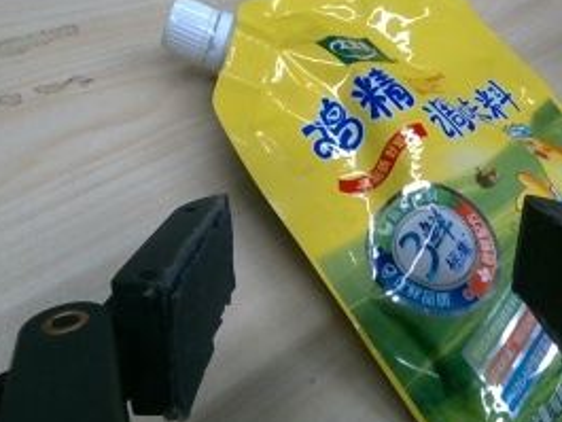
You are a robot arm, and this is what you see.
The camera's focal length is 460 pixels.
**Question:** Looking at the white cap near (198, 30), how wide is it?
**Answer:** 0.021m

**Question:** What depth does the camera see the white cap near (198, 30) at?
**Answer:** 0.157m

